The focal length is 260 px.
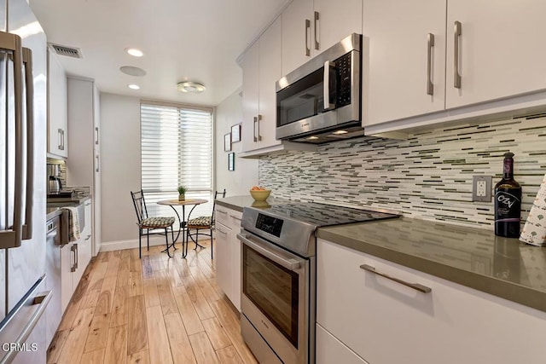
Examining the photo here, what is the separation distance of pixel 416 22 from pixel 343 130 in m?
0.59

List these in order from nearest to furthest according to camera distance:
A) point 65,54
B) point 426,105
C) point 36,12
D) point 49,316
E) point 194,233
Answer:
point 426,105 < point 49,316 < point 36,12 < point 65,54 < point 194,233

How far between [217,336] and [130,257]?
2.39 m

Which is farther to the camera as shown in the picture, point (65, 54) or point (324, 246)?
point (65, 54)

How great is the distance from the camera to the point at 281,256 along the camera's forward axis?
132 cm

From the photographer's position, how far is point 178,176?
4.61 meters

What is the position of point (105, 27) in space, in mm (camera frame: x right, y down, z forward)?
(-1398, -1287, 2193)

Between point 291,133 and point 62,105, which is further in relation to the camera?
point 62,105

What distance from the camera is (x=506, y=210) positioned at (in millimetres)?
1003

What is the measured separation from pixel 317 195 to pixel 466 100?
4.33 ft

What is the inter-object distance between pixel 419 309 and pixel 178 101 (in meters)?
4.59

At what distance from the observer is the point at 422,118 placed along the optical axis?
1079mm

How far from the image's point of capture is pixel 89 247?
3.18 meters

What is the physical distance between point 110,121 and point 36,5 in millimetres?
2298

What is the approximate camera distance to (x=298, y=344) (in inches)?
48.4

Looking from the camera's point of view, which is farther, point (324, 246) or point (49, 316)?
point (49, 316)

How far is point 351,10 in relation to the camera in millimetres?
1345

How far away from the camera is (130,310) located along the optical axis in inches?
89.0

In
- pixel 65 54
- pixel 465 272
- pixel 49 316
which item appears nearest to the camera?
pixel 465 272

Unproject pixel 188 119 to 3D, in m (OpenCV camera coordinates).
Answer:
(-1.50, -1.10, 4.64)

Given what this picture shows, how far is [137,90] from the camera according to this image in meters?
3.88

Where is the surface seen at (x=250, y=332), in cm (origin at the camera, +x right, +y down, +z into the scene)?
(-15, 99, 172)

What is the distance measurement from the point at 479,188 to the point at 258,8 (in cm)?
183
